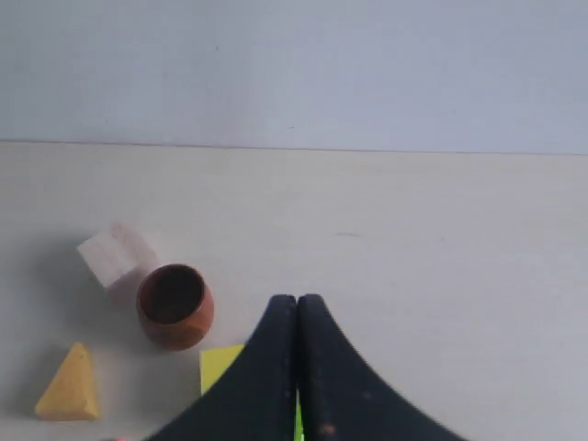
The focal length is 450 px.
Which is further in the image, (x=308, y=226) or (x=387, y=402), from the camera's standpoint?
(x=308, y=226)

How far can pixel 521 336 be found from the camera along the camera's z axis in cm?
51.9

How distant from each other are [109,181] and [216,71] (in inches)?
8.24

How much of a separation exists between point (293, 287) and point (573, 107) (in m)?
0.42

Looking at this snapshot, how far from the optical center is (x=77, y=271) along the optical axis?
1.738ft

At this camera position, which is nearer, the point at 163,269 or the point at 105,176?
the point at 163,269

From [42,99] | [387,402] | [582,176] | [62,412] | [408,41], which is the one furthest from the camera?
[582,176]

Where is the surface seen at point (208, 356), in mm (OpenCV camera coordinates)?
(-80, 146, 432)

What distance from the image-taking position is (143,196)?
592mm

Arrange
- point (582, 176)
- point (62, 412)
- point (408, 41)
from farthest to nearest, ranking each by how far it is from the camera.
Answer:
point (582, 176), point (408, 41), point (62, 412)

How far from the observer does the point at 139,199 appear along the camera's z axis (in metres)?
0.59

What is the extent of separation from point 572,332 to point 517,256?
0.10 meters

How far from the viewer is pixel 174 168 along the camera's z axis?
619 mm

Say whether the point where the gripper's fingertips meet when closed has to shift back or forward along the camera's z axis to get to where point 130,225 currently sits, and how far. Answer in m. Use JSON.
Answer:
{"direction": "forward", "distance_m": 0.358}

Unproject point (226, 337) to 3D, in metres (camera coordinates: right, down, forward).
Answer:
(-0.073, 0.149, 0.500)

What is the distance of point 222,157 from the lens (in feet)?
2.08

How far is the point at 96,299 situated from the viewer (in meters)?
0.51

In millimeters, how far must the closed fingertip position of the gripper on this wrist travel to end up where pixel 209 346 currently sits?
404

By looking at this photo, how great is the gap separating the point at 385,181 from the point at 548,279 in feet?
0.77

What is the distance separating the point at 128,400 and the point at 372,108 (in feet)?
1.43

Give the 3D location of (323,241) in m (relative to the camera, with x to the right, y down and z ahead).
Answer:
(0.040, 0.049, 0.572)

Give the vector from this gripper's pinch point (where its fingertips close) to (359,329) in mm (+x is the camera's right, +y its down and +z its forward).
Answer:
(74, 110, 393)

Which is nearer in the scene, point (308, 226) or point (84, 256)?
point (84, 256)

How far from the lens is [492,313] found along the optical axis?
0.53 metres

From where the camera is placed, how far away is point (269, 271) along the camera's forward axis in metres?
0.55

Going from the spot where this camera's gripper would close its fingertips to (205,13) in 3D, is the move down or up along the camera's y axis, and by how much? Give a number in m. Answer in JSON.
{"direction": "up", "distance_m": 0.227}
